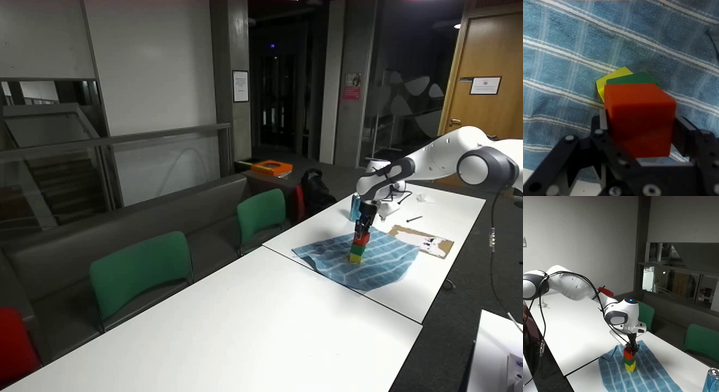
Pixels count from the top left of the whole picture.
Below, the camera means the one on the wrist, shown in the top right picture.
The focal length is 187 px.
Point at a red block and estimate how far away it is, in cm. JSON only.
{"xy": [642, 123], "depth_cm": 14.2}
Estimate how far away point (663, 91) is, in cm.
16.1
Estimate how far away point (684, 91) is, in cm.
28.5
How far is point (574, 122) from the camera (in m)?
0.306
